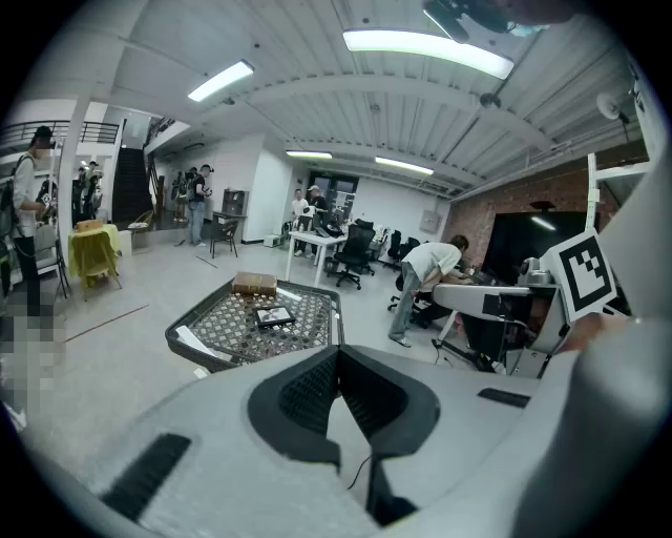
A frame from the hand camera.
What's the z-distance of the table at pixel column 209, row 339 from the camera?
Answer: 42.6 centimeters
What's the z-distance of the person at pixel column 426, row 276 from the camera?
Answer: 155.5 centimeters
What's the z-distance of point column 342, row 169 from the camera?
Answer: 465.0 centimeters
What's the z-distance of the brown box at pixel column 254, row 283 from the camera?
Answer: 73.9 centimeters
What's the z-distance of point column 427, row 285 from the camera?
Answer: 154.4 centimeters
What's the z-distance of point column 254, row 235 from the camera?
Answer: 391.8 centimeters
